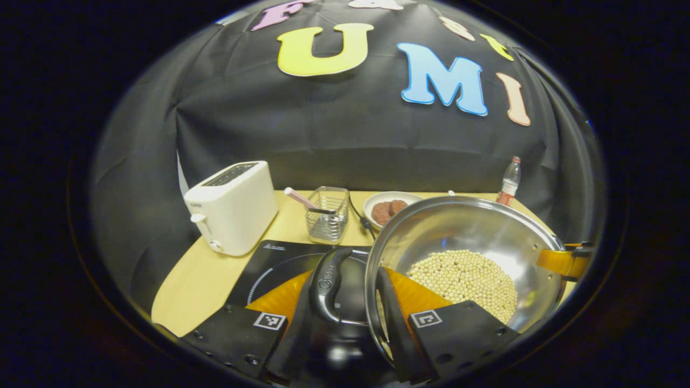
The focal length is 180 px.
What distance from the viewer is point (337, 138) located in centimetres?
48.2

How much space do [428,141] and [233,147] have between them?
0.640 m

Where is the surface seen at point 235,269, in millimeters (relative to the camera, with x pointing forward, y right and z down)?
(258, -212, 160)

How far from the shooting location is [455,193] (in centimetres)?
52.4

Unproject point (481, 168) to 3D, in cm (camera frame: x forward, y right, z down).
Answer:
(46.1, 48.0, -11.3)

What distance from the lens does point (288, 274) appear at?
8.06 inches

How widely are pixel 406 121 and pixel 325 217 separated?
15.61 inches

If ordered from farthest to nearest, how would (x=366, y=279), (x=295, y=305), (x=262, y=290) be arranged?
(x=262, y=290), (x=366, y=279), (x=295, y=305)

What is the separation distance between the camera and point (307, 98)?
16.72 inches

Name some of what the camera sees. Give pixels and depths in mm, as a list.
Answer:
- induction cooktop (280,259): 228 mm

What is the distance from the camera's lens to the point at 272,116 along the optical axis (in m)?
0.443

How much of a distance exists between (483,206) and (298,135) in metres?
0.499

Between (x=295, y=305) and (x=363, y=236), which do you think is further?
(x=363, y=236)

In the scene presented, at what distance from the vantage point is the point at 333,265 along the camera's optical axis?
12.2 centimetres

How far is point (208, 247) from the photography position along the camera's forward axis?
0.980 ft

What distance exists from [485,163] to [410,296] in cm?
61.9

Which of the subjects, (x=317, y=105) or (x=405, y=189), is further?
(x=405, y=189)

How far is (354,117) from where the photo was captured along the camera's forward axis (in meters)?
0.454
